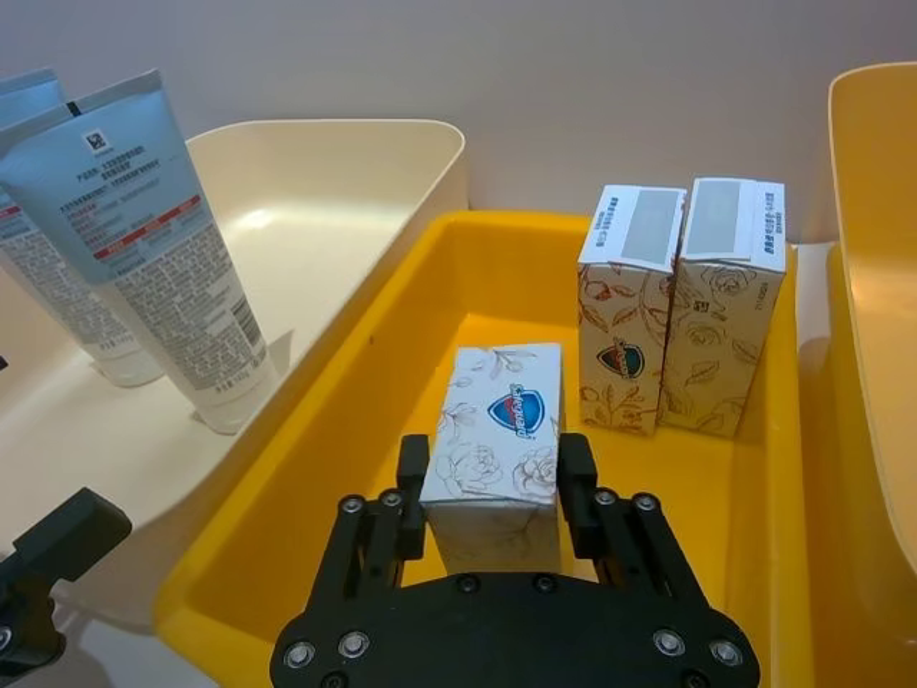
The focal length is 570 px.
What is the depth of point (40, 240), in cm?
29.2
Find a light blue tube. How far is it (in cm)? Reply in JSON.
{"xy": [101, 171], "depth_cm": 22.6}
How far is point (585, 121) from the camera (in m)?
0.373
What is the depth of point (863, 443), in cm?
12.9
